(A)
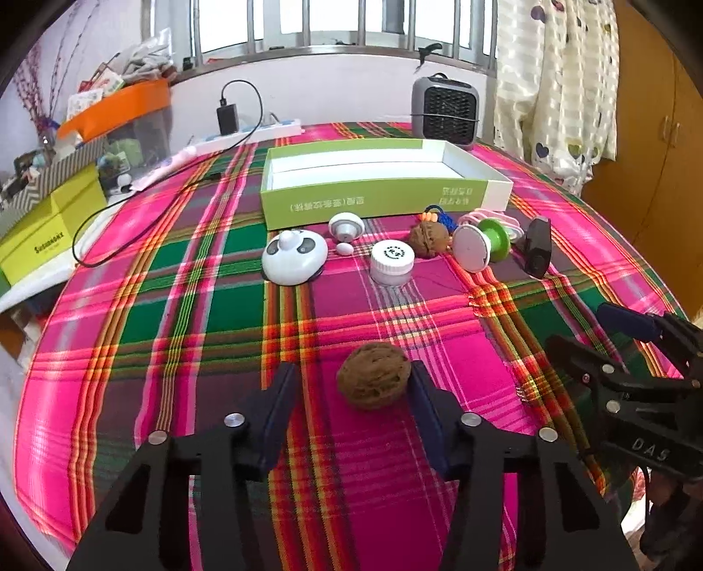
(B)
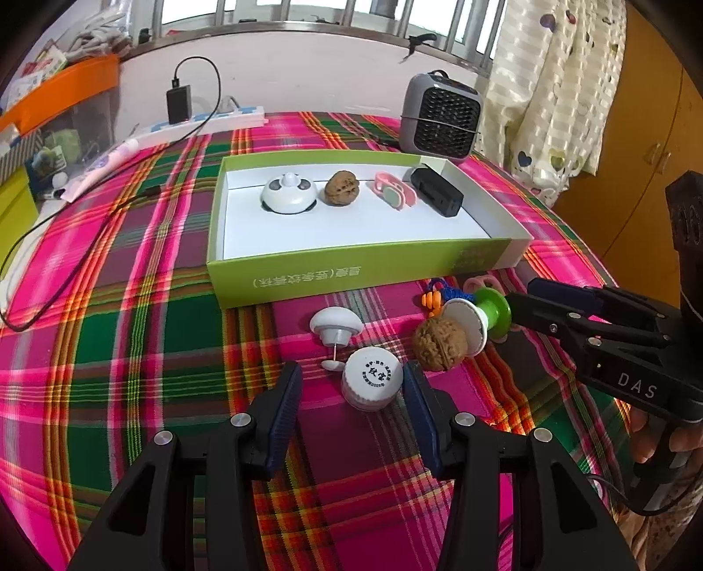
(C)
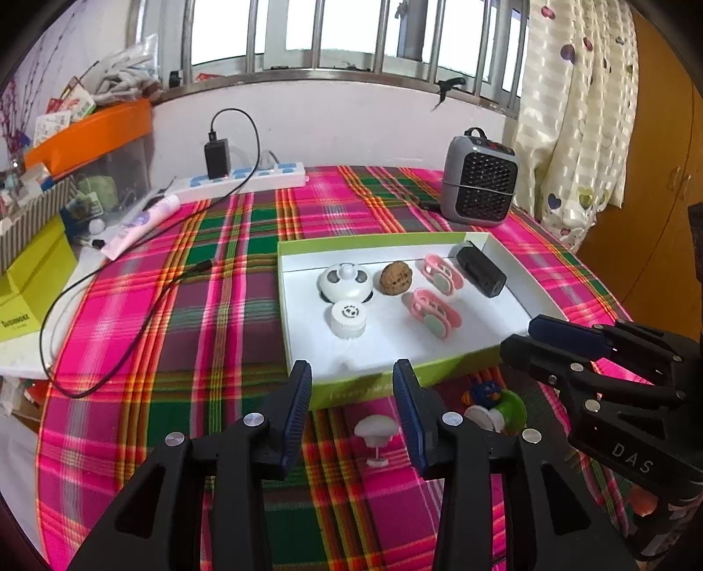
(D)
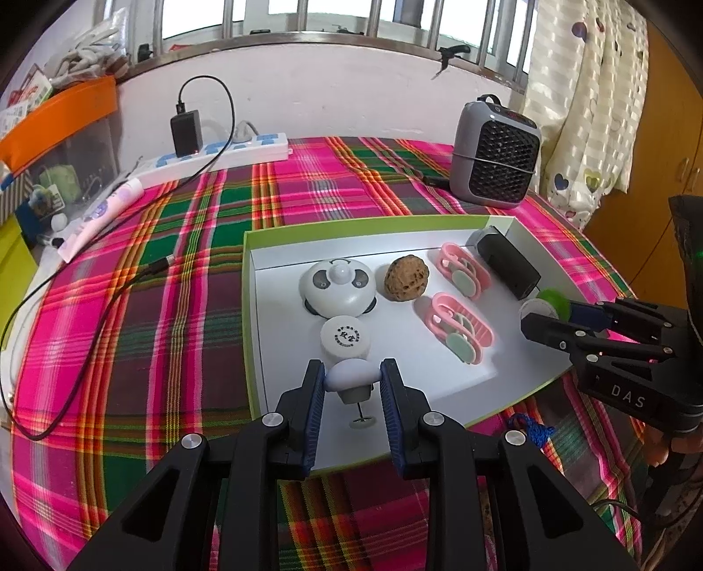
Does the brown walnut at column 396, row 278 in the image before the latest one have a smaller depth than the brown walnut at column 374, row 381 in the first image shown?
no
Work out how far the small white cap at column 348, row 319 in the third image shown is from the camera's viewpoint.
about 19.5 centimeters
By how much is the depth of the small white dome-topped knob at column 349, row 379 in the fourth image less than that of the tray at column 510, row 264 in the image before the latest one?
15.0 centimeters
